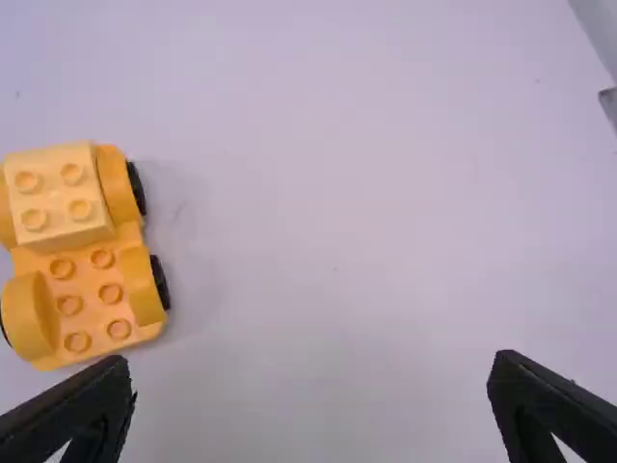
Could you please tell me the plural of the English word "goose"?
Geese
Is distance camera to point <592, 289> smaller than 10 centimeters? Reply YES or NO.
NO.
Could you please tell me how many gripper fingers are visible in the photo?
Two gripper fingers
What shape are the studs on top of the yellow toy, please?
Round
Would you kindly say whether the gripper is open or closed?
The gripper is open.
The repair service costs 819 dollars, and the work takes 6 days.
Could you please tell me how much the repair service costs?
The repair service costs 819 dollars.
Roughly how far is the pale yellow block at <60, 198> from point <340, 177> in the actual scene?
Approx. 14.4 centimeters.
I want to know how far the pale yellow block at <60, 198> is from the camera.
Approx. 15.0 centimeters.
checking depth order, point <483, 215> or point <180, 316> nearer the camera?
Point <180, 316>.
